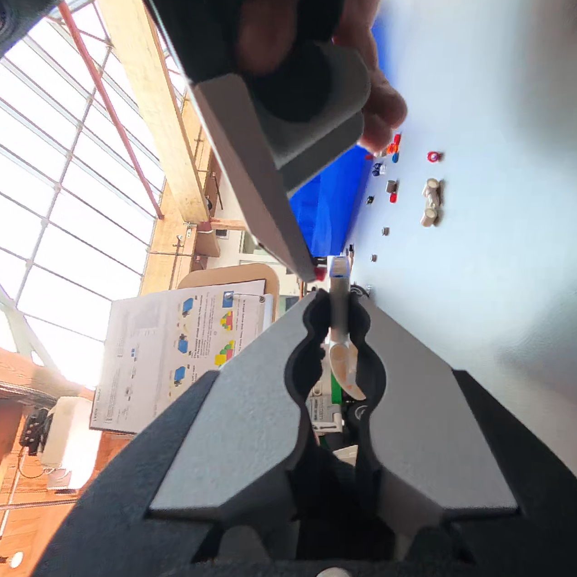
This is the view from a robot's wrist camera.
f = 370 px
Query: Determine whether point <575, 331> or point <387, 100> is closer to the camera. Return JSON.
Result: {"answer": "point <575, 331>"}
Query: Depth reading at point <62, 555> (centimetres)? Return JSON.
Result: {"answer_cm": 5.8}
Query: Point <432, 367> — depth (centimetres)? Return JSON.
Result: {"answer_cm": 9.0}
